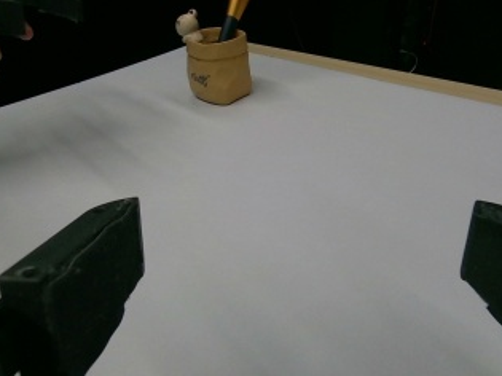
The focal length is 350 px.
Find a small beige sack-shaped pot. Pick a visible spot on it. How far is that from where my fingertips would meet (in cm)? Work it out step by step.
Where the fingertips would meet: at (294, 211), depth ≈ 11.2 cm
Small beige sack-shaped pot: at (219, 74), depth ≈ 41.7 cm
Ahead = object depth - fingertip depth = 41.7 - 11.2 = 30.5 cm
Right of the fingertips ≈ -6.6 cm
Down from the fingertips ≈ -14.3 cm
Distance = sqrt(ahead^2 + right^2 + down^2) = sqrt(30.5^2 + (-6.6)^2 + (-14.3)^2) = 34.3 cm
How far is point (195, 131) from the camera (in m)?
0.390
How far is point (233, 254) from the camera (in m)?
0.239
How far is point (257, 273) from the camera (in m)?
0.225
